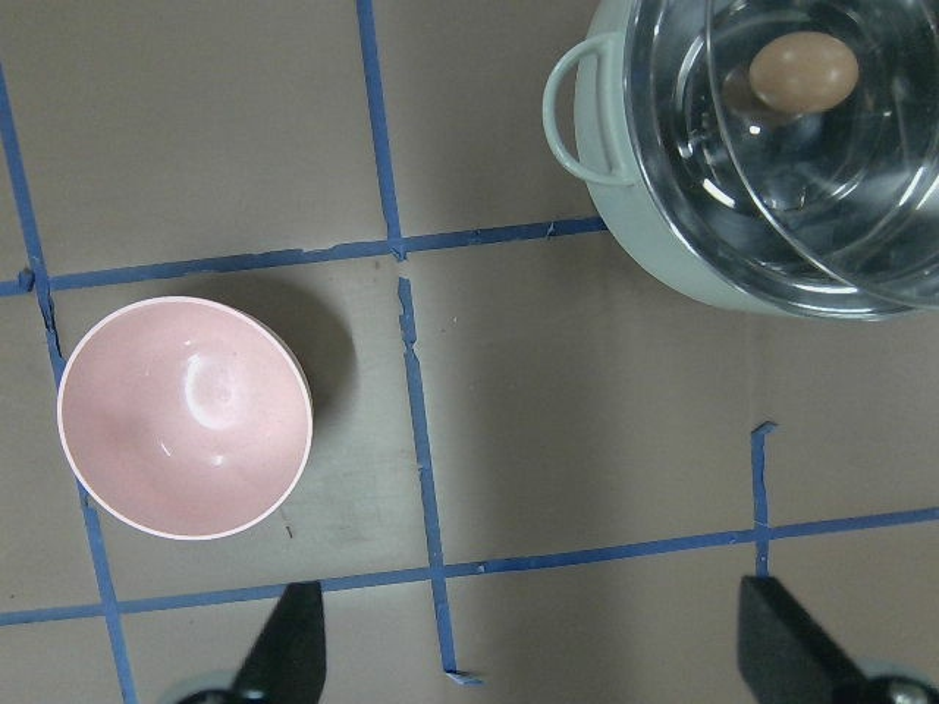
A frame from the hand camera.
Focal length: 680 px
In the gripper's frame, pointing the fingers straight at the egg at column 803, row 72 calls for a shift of 16.4 centimeters to the right and 18.6 centimeters up.
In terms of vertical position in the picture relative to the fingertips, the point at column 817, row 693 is further down.
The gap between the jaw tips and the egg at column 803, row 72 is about 33.2 centimeters.
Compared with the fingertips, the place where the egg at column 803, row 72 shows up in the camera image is higher.
